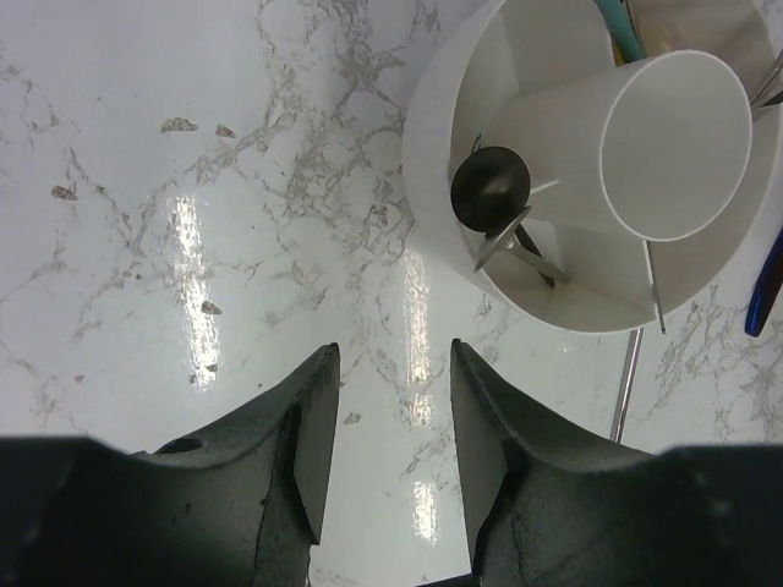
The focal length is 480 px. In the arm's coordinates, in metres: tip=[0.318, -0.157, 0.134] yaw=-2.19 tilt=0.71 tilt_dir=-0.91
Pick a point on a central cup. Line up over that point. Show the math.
Central cup: at (642, 141)
Going straight down, the gripper lands at: (342, 285)
Gap right in the image ≈ 0.123 m
Gap up in the image ≈ 0.072 m
Image right, in the arm's axes = (cos(yaw), sin(yaw)) = (cos(-2.19), sin(-2.19)) = (-0.580, -0.814)
Image up, in the arm's axes = (-sin(yaw), cos(yaw)) = (0.814, -0.580)
Move = gap right × image right + gap up × image up = 0.123 × (-0.580, -0.814) + 0.072 × (0.814, -0.580) = (-0.013, -0.142) m
Goal = tip + move = (0.318, -0.157) + (-0.013, -0.142) = (0.305, -0.299) m
Length of the move = √((-0.013)² + (-0.142)²) = 0.143 m
Already lined up (within 0.02 m)? 0.143 ≥ 0.02, so no
